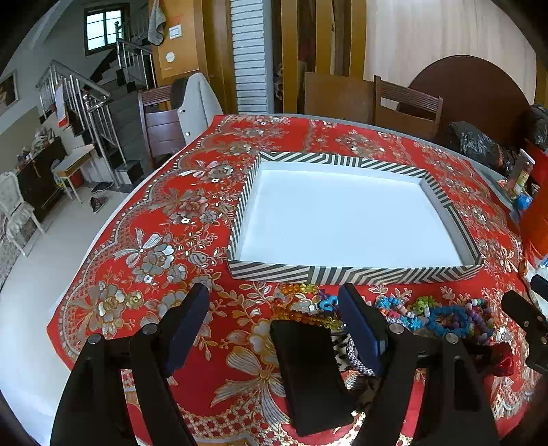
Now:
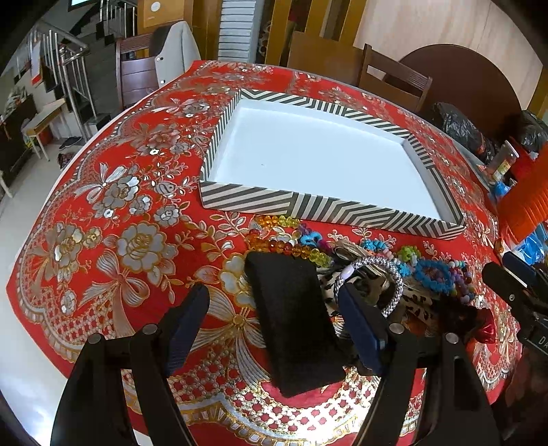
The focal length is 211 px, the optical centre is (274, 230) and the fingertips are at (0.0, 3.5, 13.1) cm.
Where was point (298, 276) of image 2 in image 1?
[314, 335]
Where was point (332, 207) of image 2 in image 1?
[347, 274]
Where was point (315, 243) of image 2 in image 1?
[333, 307]
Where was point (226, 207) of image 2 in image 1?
[253, 278]
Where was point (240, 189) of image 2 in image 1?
[263, 266]
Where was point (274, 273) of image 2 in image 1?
[292, 332]
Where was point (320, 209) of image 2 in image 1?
[336, 277]
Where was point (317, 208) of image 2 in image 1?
[333, 276]
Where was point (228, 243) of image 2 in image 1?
[256, 310]
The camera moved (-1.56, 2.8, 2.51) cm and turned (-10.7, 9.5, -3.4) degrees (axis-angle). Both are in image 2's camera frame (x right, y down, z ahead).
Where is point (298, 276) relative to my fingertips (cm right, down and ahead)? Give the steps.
Same point in image 1: (314, 335)
Lens distortion: too large to triangulate
Depth by eye ≈ 13.9 cm
Right of the camera = (x − centre x) × depth ÷ focal length = (298 − 274) × 13.9 ÷ 211 = 1.6 cm
Down from the camera = (y − centre y) × depth ÷ focal length = (276 − 230) × 13.9 ÷ 211 = 3.0 cm
Offset = (right, down, depth) − fingertips = (1.6, 3.0, 13.9) − (0.0, 3.5, 13.1) = (1.6, -0.5, 0.8) cm
If I closed now, would that point be between the fingertips? maybe
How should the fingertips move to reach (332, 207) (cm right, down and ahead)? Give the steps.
Same point in image 1: (347, 274)
Lens distortion: too large to triangulate
Depth by eye ≈ 17.8 cm
Right of the camera = (x − centre x) × depth ÷ focal length = (332 − 274) × 17.8 ÷ 211 = 4.9 cm
Down from the camera = (y − centre y) × depth ÷ focal length = (207 − 230) × 17.8 ÷ 211 = -1.9 cm
Offset = (right, down, depth) − fingertips = (4.9, -1.9, 17.8) − (0.0, 3.5, 13.1) = (4.9, -5.4, 4.7) cm
If I closed now, would that point be between the fingertips? no
